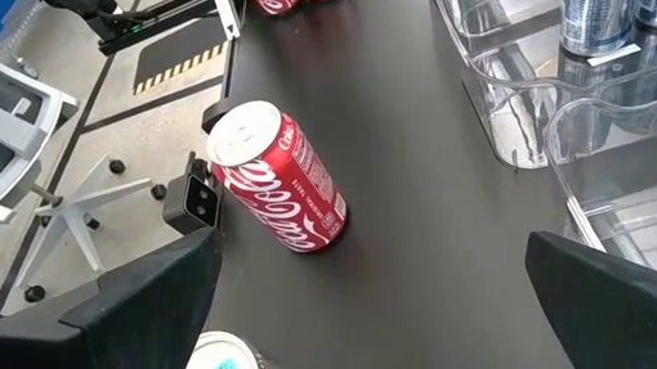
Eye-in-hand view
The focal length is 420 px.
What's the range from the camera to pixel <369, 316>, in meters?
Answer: Around 0.309m.
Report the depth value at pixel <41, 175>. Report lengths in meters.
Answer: It's about 2.351m away.
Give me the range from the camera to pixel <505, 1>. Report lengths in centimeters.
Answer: 38.3cm or so.
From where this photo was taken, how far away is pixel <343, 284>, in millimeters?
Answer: Pixel <343, 284> sits about 332mm away.
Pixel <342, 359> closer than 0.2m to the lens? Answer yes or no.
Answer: No.
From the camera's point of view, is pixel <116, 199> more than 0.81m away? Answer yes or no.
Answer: Yes.
